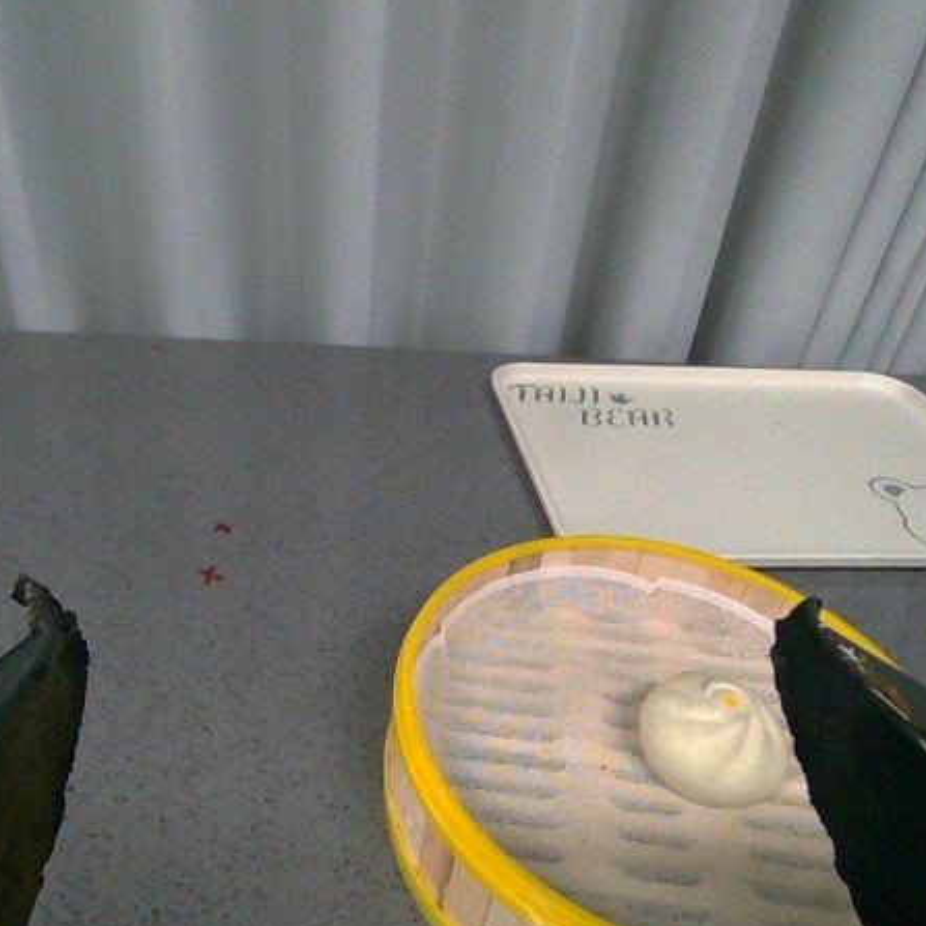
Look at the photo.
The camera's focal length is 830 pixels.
Should the TCP slide left or right to align with the bun @ (717, 738)? Return JSON.
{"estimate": "right"}

In the wrist image, what vertical offset does the basket @ (417, 738) have from the end effector's pointing axis in meters? No need to be exact. Return JSON. Use signs: + is up.
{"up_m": -0.16}

please estimate depth for the bun @ (717, 738)
Give it in meters. No need to be exact. Return JSON.
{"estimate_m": 0.33}

Is the basket @ (417, 738) still farther away than 0.17 m along the line the tool tip is pointing? Return JSON.
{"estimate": false}

